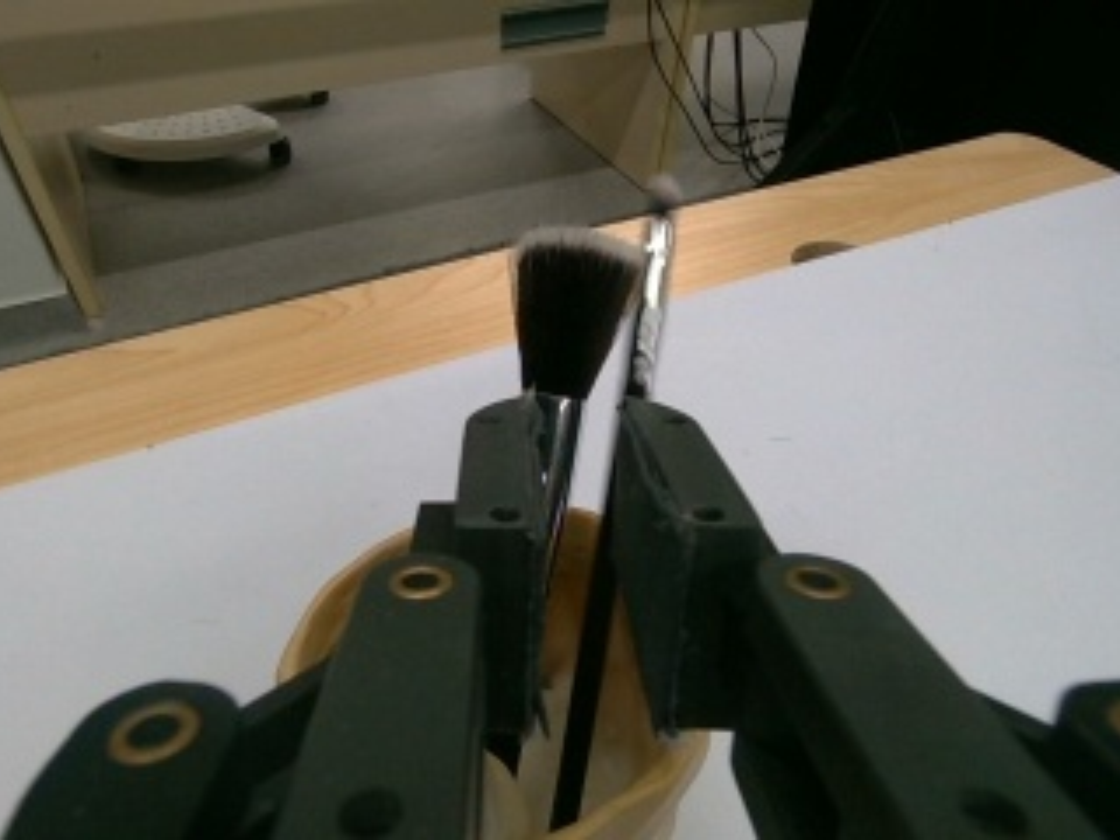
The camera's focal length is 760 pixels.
the fluffy-tipped brush seen at (x=572, y=306) span = 3.0 centimeters.
the thin black brush seen at (x=652, y=278) to the fluffy-tipped brush seen at (x=572, y=306) dist = 1.7 centimeters.
depth at the fluffy-tipped brush seen at (x=572, y=306) = 13.1 centimeters.
the fluffy-tipped brush seen at (x=572, y=306) - width = 2.0 centimeters.
the thin black brush seen at (x=652, y=278) camera depth = 13.7 centimeters.
